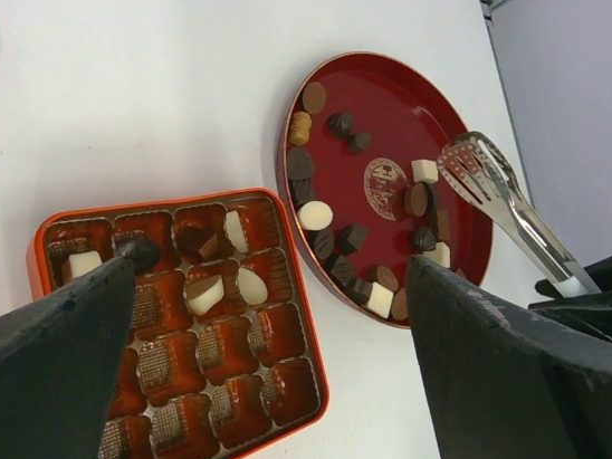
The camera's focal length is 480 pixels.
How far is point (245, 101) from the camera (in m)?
0.461
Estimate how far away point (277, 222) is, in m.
0.388
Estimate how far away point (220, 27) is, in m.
0.467
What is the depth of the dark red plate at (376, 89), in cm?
54.2
